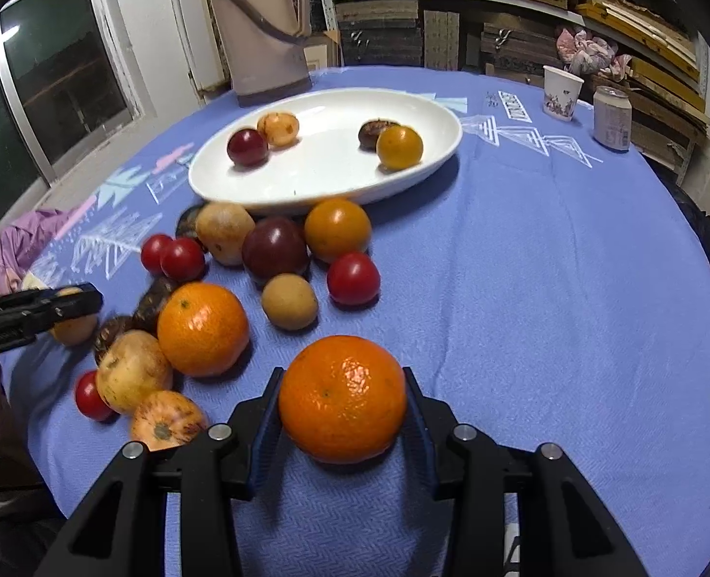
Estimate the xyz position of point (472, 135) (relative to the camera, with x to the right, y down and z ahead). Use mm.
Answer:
(134, -173, 289)

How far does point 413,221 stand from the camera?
0.652 feet

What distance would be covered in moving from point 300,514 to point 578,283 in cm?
19.8

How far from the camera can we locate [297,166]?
0.256 m

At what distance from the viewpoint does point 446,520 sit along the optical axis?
87mm

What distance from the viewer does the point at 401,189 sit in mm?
190

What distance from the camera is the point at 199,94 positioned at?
3.969ft

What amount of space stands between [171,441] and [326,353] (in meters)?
0.077

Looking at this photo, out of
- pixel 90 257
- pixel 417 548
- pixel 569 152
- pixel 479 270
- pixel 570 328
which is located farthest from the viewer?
pixel 569 152

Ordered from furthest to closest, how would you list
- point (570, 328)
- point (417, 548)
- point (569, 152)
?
1. point (569, 152)
2. point (570, 328)
3. point (417, 548)

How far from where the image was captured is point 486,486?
0.053m

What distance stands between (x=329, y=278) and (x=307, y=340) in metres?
0.033

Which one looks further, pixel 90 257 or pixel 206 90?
pixel 206 90

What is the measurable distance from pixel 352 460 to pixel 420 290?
99 millimetres

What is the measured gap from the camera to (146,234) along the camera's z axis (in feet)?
0.778

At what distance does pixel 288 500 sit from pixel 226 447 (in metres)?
0.056

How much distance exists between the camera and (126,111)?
94.2cm

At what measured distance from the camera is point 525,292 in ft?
0.502

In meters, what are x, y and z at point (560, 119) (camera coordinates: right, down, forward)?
(0.336, -0.278, 0.344)

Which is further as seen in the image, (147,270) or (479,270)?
(147,270)

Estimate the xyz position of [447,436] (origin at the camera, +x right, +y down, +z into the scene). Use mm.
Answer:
(26, 41, 74)

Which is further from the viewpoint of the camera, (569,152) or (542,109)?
(542,109)

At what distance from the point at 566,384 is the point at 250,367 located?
161mm
